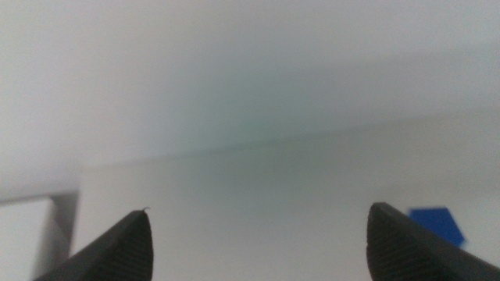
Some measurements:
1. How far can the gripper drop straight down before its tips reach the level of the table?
The drop is 0.425 meters.
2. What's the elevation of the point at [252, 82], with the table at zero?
Its height is 0.164 meters.
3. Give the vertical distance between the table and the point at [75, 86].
Its height is 0.202 meters.
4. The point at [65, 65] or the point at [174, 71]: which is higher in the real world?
It's the point at [65, 65].
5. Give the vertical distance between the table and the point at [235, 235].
Its height is 0.000 meters.
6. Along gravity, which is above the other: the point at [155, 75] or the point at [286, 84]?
It's the point at [155, 75].
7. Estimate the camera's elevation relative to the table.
It's 0.529 meters up.
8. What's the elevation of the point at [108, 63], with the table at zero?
It's 0.237 meters up.
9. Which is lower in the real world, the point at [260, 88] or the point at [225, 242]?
The point at [225, 242] is lower.
